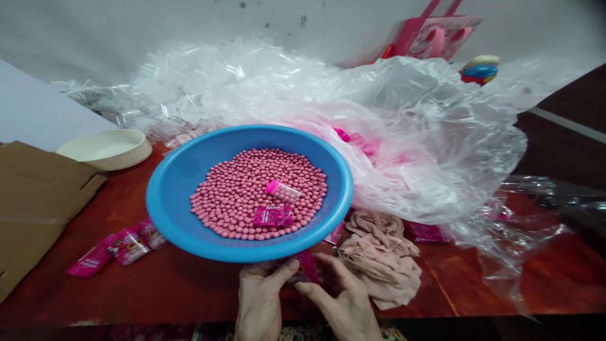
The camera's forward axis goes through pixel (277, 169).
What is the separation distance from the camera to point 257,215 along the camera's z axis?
0.255 metres

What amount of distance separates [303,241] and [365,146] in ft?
1.122

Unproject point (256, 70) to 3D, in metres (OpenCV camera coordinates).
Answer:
(-0.064, -0.400, 0.456)

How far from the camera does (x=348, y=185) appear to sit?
236mm

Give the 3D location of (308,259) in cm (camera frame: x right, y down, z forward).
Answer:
(4.1, 16.0, 20.0)

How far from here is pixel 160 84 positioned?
18.36 inches

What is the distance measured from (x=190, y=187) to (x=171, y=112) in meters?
0.357

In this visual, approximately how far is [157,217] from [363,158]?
1.160 ft

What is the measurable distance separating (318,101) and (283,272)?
0.422m

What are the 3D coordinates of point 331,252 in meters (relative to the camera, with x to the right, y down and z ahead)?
(0.095, 0.196, 0.266)

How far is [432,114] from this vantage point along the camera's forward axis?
0.245 m

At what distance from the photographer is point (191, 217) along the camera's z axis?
0.253 meters

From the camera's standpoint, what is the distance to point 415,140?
296mm

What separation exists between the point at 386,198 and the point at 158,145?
610mm

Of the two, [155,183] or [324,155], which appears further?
[324,155]

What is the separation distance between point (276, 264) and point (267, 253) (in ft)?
0.189

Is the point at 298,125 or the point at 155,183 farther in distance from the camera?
the point at 298,125

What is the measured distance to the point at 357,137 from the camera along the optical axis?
40.7 centimetres

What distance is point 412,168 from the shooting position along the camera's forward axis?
265 millimetres

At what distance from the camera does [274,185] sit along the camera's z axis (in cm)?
29.6

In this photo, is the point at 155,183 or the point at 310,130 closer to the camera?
the point at 155,183
